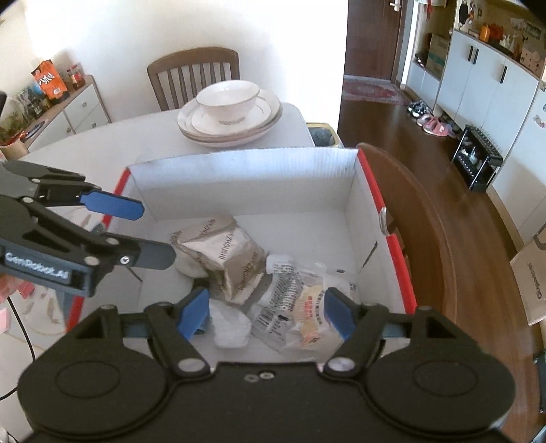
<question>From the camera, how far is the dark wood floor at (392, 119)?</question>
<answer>177.6 centimetres</answer>
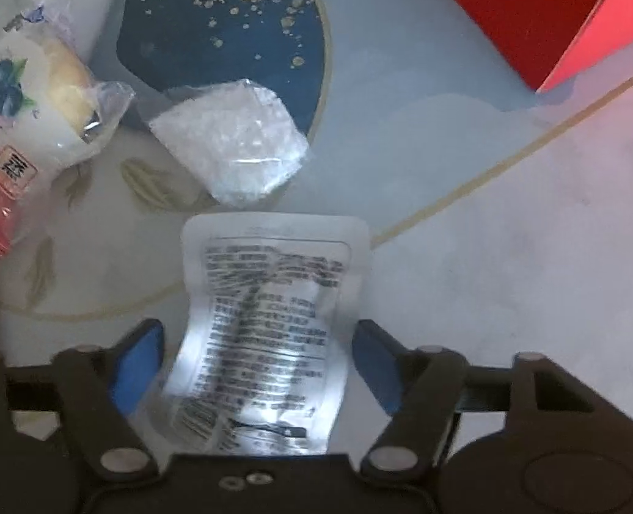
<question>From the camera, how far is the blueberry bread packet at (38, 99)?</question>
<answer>14.2 centimetres</answer>
